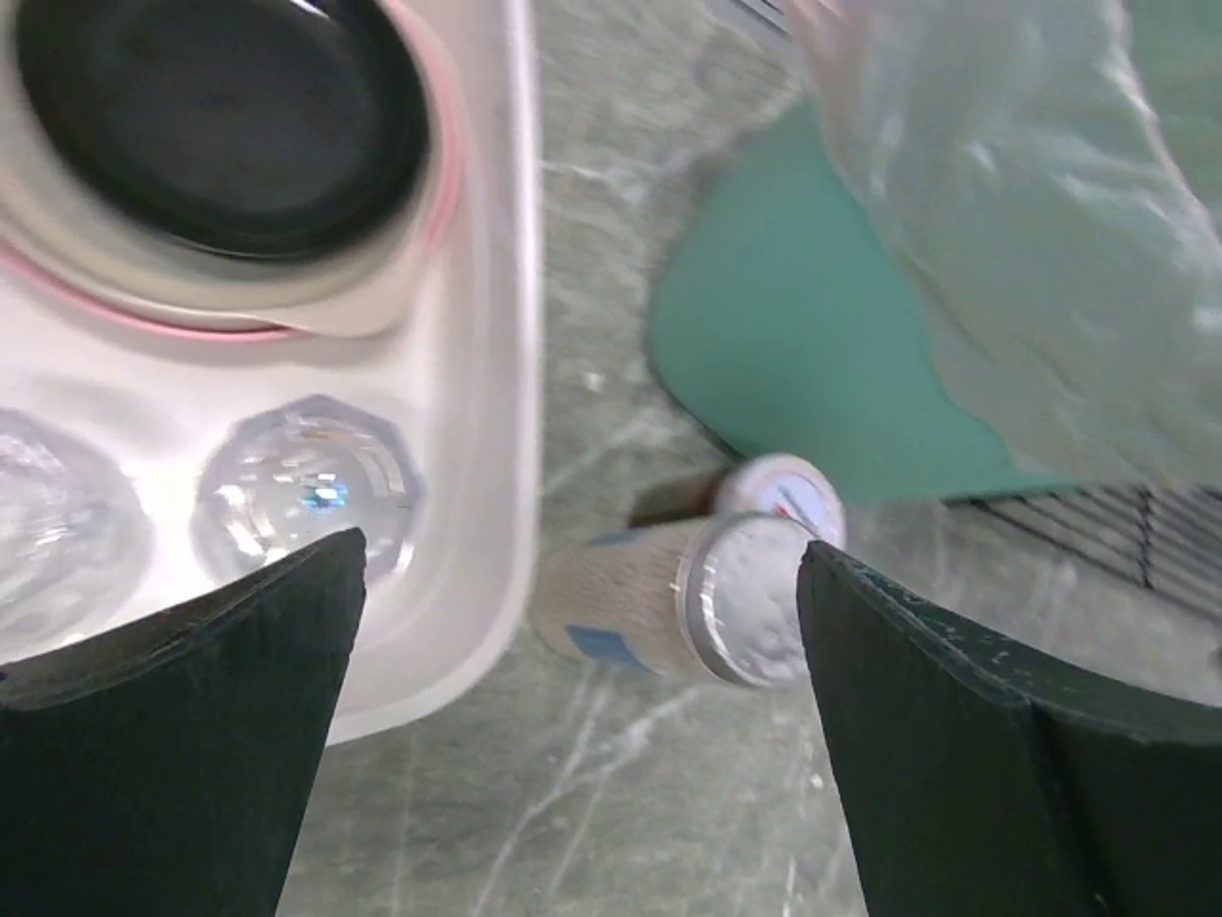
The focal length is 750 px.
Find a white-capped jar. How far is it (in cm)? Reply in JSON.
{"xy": [690, 600], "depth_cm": 23.7}
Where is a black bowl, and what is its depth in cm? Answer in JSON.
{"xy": [252, 128], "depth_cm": 30.4}
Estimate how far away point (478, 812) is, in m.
0.335
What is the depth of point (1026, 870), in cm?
6.8
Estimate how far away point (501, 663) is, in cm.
35.0
